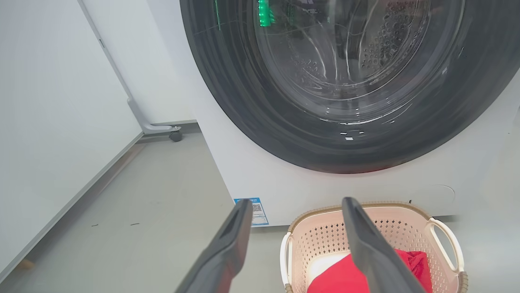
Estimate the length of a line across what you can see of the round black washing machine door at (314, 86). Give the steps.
Real size ≈ 42.0 cm
Opposite edges: (207, 86), (505, 86)
Size in the image = 505 − 207 = 298 px
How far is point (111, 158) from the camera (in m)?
0.85
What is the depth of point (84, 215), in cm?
74.4
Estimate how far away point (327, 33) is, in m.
0.36
